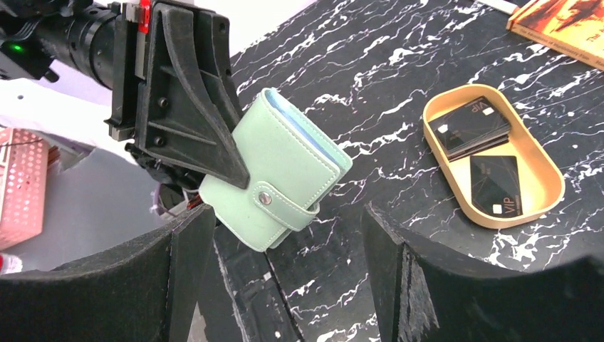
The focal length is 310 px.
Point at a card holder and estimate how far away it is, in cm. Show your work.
Position in the image: (298, 164)
Opposite edges: (237, 147), (316, 215)
Span in the image = sqrt((316 - 237)**2 + (215 - 147)**2) = 104 px
Physical span ~ 7.0 cm
Distance = focal length * physical span / span in the image = 310 * 7.0 / 104 = 20.9 cm
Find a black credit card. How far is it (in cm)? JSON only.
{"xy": [493, 169], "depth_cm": 39.2}
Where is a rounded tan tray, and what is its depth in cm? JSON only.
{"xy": [542, 181], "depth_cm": 36.1}
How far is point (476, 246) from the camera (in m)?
0.365
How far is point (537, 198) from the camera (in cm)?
36.0
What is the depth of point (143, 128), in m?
0.211
